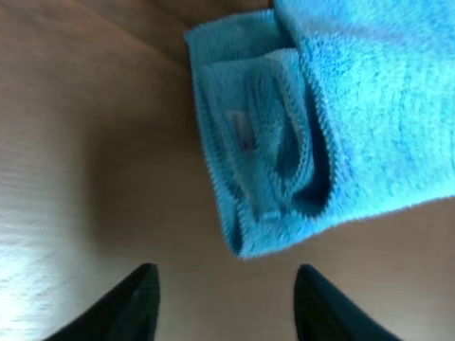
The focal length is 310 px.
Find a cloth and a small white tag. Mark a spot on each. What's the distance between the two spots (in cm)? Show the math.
Cloth: pixel (332, 77), depth ≈ 13.1 cm
Small white tag: pixel (239, 121), depth ≈ 13.5 cm
Gap across the image ≈ 4.4 cm
Depth gap = 13.5 - 13.1 = 0.4 cm
Straight-line distance = √(gap across the image² + depth gap²) = √(4.4² + 0.4²) = 4.4 cm
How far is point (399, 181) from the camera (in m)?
0.15
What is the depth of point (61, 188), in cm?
13.2
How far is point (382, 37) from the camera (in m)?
0.15
